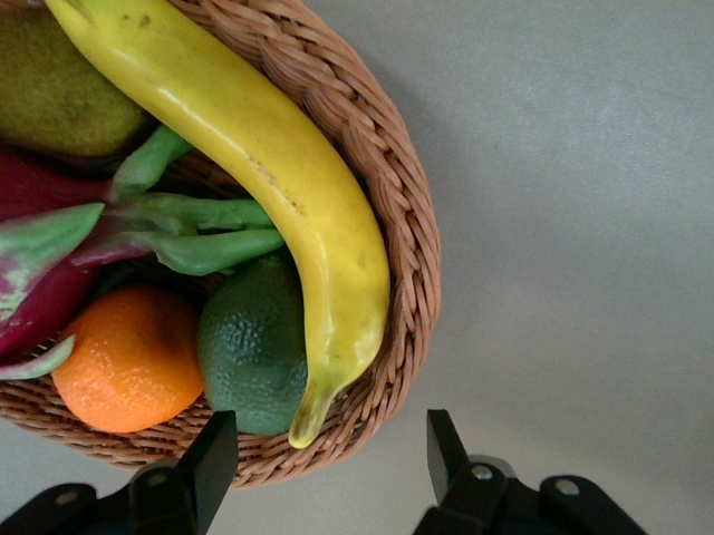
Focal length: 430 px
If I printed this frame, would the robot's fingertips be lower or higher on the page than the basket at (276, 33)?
Lower.

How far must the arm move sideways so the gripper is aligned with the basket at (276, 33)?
Left: 1.8 cm.

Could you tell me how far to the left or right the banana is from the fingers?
Left: 5.6 cm.

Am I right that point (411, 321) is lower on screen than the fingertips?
No.

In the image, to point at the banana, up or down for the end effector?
Up.

